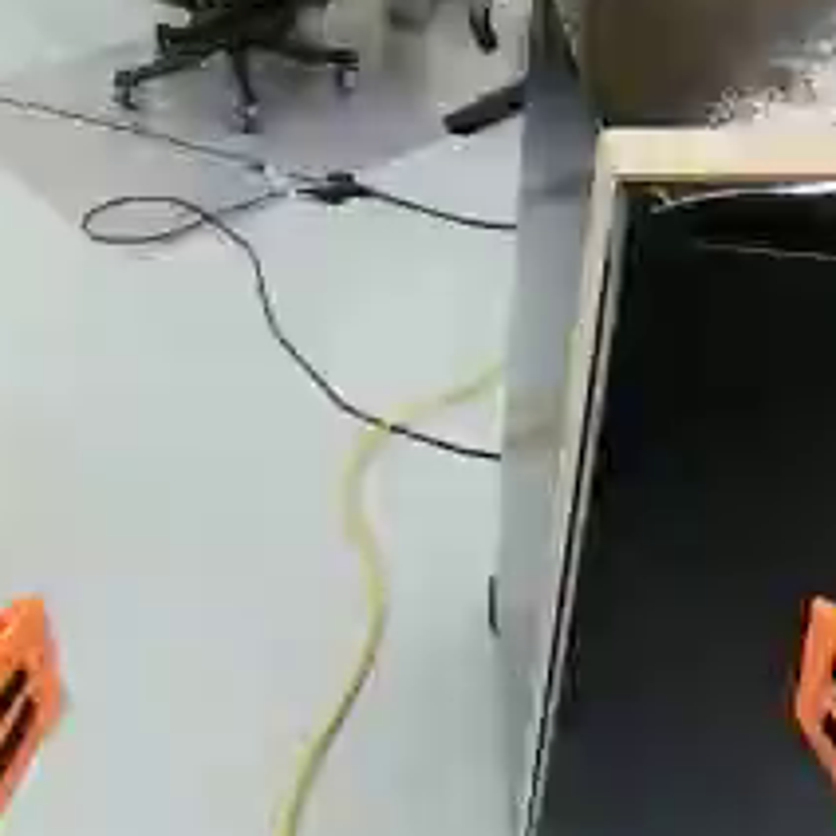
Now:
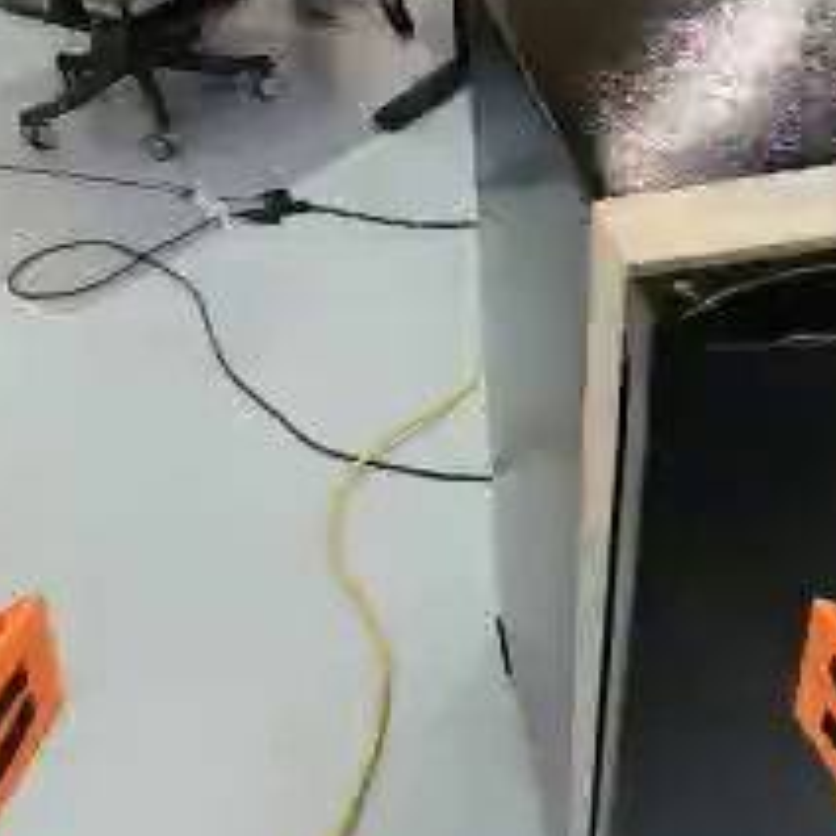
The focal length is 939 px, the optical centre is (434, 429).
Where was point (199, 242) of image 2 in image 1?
[264, 211]
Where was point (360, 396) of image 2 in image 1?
[393, 368]
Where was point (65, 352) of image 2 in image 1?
[126, 293]
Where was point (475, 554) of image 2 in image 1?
[479, 521]
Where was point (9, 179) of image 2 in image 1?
[97, 132]
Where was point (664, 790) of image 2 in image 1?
[606, 687]
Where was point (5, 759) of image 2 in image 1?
on the gripper
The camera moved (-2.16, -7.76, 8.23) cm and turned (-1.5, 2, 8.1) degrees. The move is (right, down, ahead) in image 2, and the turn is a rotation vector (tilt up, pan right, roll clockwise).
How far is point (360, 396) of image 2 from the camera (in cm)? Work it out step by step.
Match in image 1: (393, 368)
Lens distortion: small
Without the rotation = (393, 368) rotated by (1.5, -2, -8.1) degrees = (350, 352)
Parallax in y = 352 - 396 = -44 px
Pixels from centre = 352 - 429 = -77 px
Depth = (focal length * move down - pixels from centre * move ahead) / parallax = (939 * (-7.76) - (-77) * 8.23) / (-44) = (-7286.64 - (-633.71)) / (-44) = -6652.93 / (-44) = 151.2 cm
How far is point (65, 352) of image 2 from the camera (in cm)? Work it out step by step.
Match in image 1: (126, 293)
Lens distortion: small
Without the rotation = (126, 293) rotated by (1.5, -2, -8.1) degrees = (70, 314)
Parallax in y = 314 - 352 = -38 px
Pixels from centre = 314 - 429 = -115 px
Depth = (focal length * move down - pixels from centre * move ahead) / parallax = (939 * (-7.76) - (-115) * 8.23) / (-38) = (-7286.64 - (-946.45)) / (-38) = -6340.19 / (-38) = 166.8 cm
